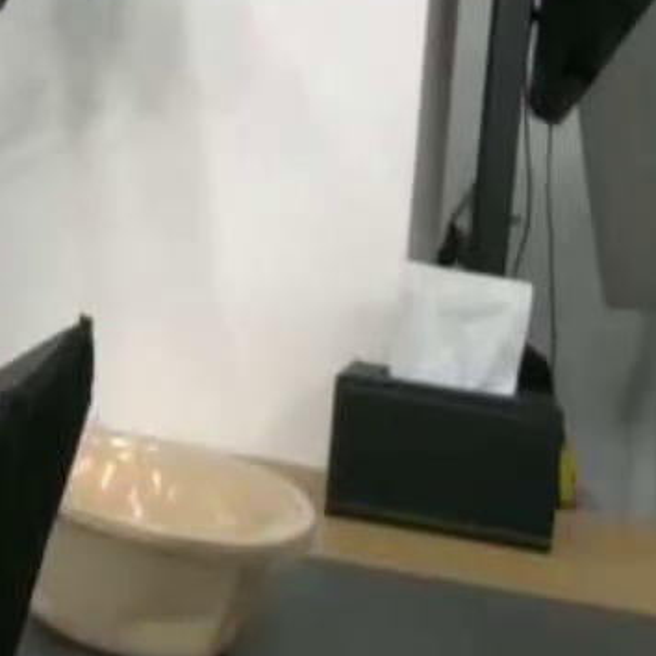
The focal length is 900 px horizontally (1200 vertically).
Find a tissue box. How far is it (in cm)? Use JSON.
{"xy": [427, 456], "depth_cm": 78.3}
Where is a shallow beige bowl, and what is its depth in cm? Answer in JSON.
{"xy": [167, 540], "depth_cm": 43.5}
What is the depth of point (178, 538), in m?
0.436
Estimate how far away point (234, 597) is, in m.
0.464
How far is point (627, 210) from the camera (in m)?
2.135
